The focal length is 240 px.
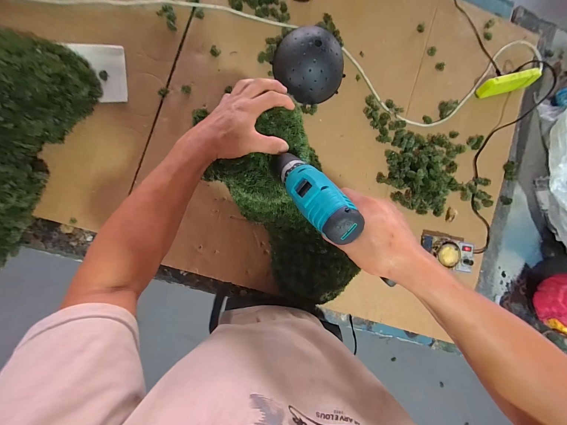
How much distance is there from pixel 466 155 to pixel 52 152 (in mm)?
1227

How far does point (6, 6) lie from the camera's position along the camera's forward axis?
604 millimetres

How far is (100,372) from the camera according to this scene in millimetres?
210

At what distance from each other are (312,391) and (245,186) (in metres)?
0.307

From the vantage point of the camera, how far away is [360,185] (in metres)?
0.746

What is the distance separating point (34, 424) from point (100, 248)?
6.46 inches

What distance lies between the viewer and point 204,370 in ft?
0.873

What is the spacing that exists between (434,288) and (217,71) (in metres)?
0.733

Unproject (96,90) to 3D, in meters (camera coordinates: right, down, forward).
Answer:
(-0.489, -0.320, 0.627)

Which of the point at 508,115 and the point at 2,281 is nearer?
the point at 2,281

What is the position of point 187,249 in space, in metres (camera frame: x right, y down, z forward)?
(-0.270, 0.104, 0.673)

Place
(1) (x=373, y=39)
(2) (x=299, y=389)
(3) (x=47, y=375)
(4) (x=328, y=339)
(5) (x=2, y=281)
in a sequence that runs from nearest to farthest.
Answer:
(3) (x=47, y=375) → (2) (x=299, y=389) → (4) (x=328, y=339) → (5) (x=2, y=281) → (1) (x=373, y=39)

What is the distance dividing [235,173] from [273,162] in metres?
0.079

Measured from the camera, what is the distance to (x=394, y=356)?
4.990 ft

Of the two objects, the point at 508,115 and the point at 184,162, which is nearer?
the point at 184,162

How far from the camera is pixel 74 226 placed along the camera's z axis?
631 millimetres

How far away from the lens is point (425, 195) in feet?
2.485

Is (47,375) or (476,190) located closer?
(47,375)

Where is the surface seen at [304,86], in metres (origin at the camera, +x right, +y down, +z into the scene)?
(0.058, -0.350, 0.663)

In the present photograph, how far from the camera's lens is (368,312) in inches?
29.12

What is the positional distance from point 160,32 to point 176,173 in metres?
0.601

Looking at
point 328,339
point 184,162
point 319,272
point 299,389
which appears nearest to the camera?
point 299,389

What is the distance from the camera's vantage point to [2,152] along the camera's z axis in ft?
1.682
